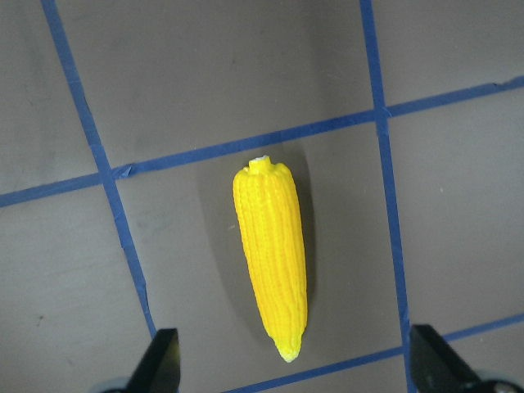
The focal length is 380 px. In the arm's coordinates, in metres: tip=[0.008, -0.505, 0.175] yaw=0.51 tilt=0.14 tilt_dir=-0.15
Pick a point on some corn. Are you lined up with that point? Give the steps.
Corn: pixel (270, 261)
Where the gripper would land: (261, 239)
Offset right in the picture ≈ 0.007 m
Offset up in the picture ≈ -0.018 m
Picture right, in the arm's axes = (cos(yaw), sin(yaw)) = (cos(0.51), sin(0.51)) = (0.873, 0.488)
Picture up, in the arm's axes = (-sin(yaw), cos(yaw)) = (-0.488, 0.873)
Move = offset right * picture right + offset up * picture up = 0.007 * (0.873, 0.488) + (-0.018) * (-0.488, 0.873) = (0.015, -0.012) m
New position = tip + move = (0.008, -0.505) + (0.015, -0.012) = (0.023, -0.517) m
Length of the move = sqrt(0.015^2 + (-0.012)^2) = 0.019 m
Lined up (within 0.02 m)? 0.019 < 0.02, so yes
